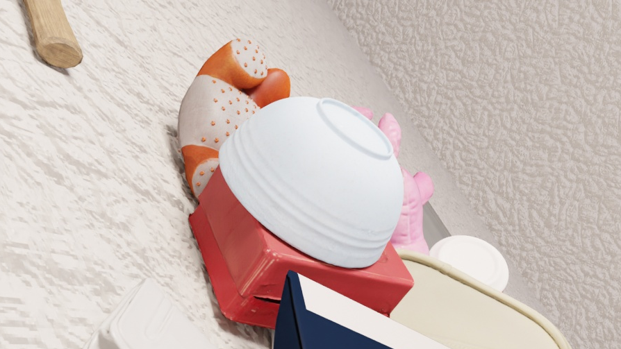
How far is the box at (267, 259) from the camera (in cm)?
52.2
